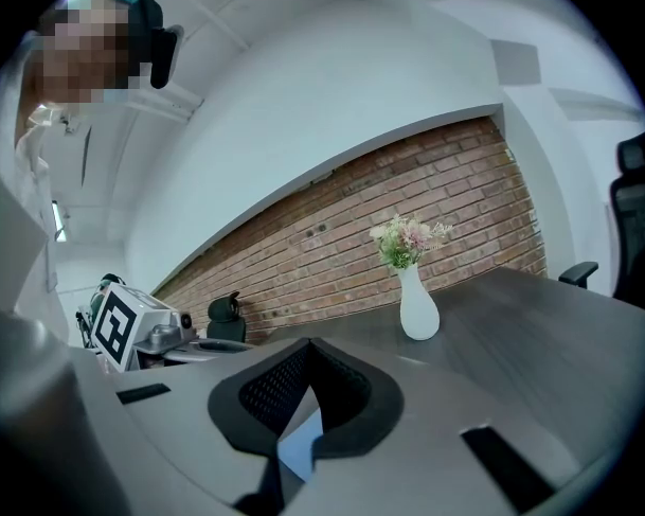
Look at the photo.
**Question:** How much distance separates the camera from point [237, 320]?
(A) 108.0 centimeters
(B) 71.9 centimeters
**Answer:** B

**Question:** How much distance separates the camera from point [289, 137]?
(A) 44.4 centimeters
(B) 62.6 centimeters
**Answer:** B

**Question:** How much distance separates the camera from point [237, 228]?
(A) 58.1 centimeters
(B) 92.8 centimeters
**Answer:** B

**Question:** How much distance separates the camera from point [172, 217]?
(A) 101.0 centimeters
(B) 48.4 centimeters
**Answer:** A

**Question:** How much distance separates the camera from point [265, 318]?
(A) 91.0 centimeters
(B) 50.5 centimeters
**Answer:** A

